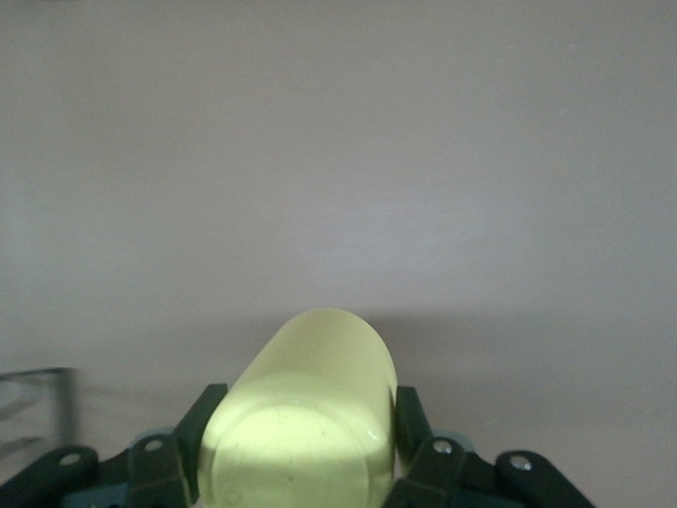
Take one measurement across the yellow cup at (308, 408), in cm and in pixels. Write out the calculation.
Real size ≈ 5.7 cm
Opposite edges: (217, 408), (392, 408)
Size in pixels = 392 − 217 = 175 px
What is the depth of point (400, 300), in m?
0.318
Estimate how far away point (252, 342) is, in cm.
32.8
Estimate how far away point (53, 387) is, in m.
0.342
